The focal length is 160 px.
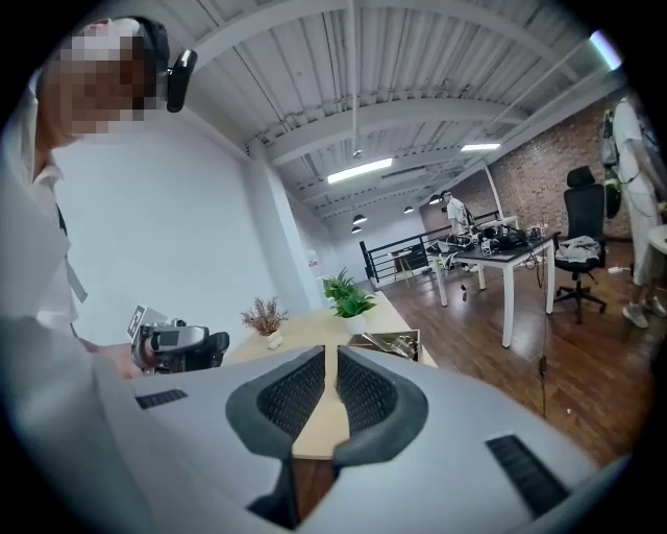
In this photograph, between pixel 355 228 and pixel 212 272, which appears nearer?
pixel 212 272

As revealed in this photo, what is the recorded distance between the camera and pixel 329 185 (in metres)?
3.558

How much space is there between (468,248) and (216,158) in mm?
2629

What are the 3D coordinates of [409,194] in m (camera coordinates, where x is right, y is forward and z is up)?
(2.556, 4.612, 2.435)

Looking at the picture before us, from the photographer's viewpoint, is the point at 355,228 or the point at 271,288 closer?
the point at 271,288

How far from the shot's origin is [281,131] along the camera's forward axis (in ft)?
5.454

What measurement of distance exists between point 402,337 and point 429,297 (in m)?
2.384

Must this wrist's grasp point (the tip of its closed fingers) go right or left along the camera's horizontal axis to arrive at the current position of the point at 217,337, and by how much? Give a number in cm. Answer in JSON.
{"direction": "left", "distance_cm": 15.3}

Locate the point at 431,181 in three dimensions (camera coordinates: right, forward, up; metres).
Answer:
(3.343, 4.337, 2.874)

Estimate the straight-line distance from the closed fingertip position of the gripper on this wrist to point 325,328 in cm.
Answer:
77.7

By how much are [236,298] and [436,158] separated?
4.968m

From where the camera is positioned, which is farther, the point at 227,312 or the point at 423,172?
the point at 423,172

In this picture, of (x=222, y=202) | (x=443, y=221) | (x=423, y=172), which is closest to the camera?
(x=222, y=202)

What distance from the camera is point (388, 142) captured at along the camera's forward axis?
2.510 m

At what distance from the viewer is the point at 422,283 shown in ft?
9.723

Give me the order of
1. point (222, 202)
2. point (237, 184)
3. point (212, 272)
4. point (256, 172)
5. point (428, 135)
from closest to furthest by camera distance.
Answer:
point (212, 272), point (222, 202), point (237, 184), point (256, 172), point (428, 135)

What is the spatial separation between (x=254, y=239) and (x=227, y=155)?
3.269 feet

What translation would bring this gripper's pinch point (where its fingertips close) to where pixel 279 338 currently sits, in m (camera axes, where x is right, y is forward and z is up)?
(-0.266, 0.665, -0.318)

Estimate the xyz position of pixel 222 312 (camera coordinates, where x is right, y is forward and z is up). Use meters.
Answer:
(-0.715, 0.895, -0.289)

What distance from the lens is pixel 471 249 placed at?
125.5 centimetres

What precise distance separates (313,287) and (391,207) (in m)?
4.111

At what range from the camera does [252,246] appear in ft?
4.748

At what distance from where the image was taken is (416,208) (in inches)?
183.18

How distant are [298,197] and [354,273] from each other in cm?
277.3

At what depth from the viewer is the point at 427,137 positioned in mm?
2435

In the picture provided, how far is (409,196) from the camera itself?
4.629 metres

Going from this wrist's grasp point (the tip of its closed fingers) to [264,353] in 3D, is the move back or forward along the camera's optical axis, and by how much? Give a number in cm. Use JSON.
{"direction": "forward", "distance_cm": 61.9}
